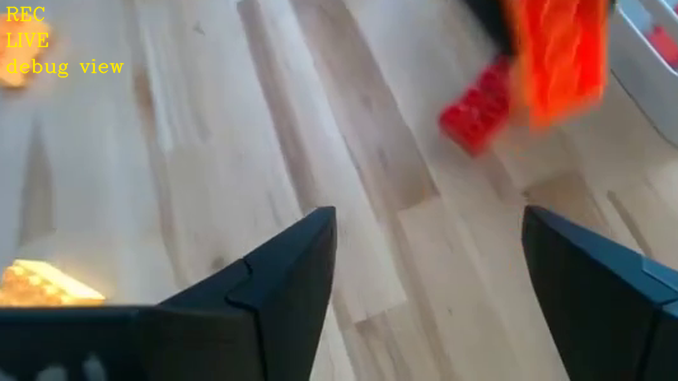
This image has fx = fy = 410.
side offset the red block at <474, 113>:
Right by 3.8 cm.
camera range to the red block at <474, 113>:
25.5 cm.
